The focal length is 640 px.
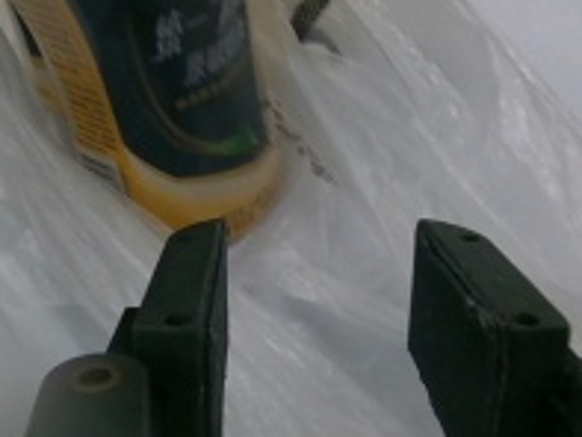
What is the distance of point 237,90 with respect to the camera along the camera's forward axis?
155 millimetres

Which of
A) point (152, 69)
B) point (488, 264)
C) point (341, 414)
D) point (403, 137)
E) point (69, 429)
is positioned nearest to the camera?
point (69, 429)

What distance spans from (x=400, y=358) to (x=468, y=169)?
0.068m

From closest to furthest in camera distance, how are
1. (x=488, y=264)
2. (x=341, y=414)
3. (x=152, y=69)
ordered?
(x=488, y=264) → (x=152, y=69) → (x=341, y=414)

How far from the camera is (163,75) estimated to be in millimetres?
136

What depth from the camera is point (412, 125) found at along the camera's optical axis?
214 millimetres

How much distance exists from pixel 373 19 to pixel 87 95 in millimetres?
126

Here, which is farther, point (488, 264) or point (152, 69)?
point (152, 69)

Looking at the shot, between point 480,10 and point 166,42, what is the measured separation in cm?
16.1

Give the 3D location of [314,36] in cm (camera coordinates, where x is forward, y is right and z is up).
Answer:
(22.7, 0.8, 6.3)

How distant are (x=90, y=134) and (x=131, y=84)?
0.029 meters

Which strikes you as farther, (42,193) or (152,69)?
(42,193)

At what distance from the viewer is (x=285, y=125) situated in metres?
0.210

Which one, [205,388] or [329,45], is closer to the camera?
[205,388]

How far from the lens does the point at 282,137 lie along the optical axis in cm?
20.8

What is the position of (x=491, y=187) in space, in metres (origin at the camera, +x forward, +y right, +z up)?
(0.204, 0.062, 0.010)

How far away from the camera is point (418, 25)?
0.237 m

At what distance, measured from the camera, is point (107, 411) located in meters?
0.064

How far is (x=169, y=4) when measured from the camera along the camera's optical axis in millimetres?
122

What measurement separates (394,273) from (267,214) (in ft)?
0.137

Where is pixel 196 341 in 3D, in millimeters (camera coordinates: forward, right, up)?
(73, -11, -14)

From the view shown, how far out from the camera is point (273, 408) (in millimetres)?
169

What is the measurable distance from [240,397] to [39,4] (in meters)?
0.107
